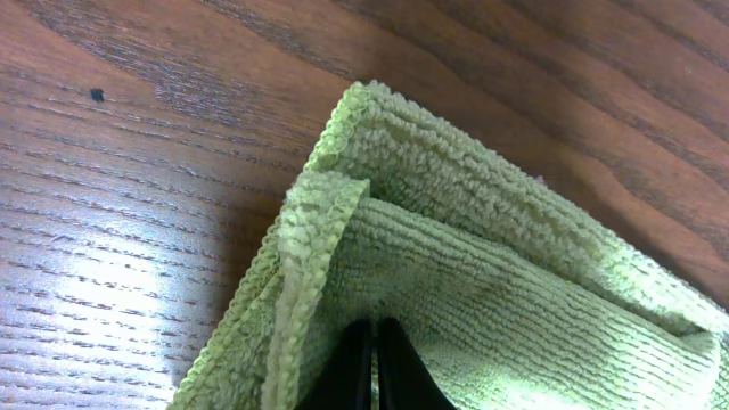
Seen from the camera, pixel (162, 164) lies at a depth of 8 cm.
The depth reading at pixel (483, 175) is 9 cm.
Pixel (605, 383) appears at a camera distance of 11 cm.
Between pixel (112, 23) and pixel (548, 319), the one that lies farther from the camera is pixel (548, 319).
